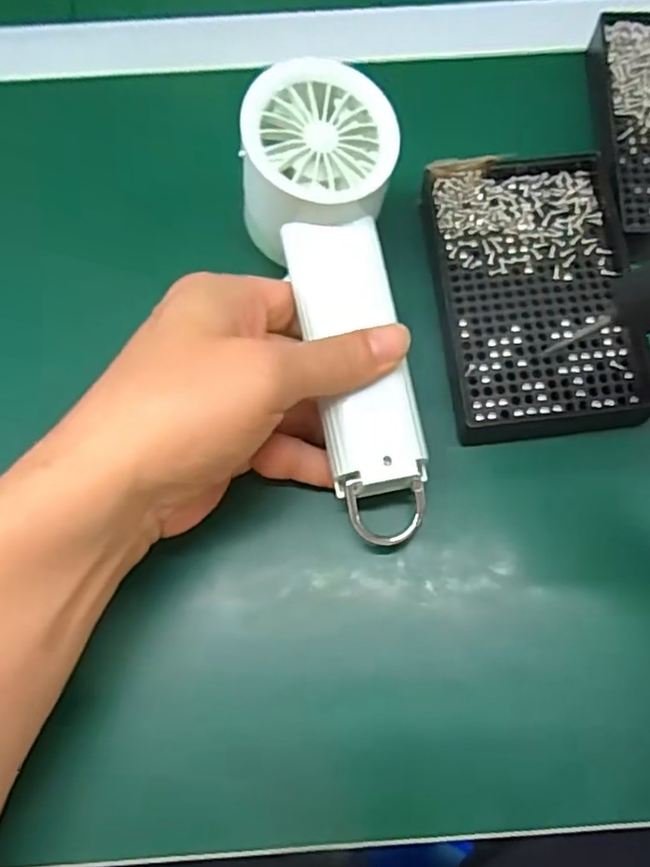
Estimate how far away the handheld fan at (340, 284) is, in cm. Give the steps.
Opposite edges: (328, 57), (366, 543)
Actual size ≈ 20.3 cm
Apparent size = √((366 - 328)² + (543 - 57)²) = 487 px
Focal length ≈ 620 px
Distance = focal length · actual size / apparent size = 620 · 20.3 / 487 = 25.8 cm
